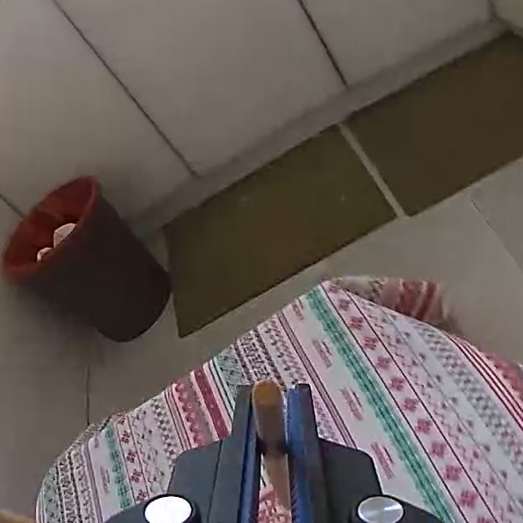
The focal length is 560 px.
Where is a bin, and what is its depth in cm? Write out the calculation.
Location: (101, 277)
Edges: (48, 299), (134, 234)
Size in the image = √((134 - 48)² + (299 - 234)²) = 108 px
Real size ≈ 22.2 cm
Distance = focal length · real size / size in the image = 560 · 22.2 / 108 = 115.1 cm
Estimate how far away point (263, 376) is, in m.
0.598
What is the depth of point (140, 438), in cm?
63.3
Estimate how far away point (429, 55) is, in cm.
118.5
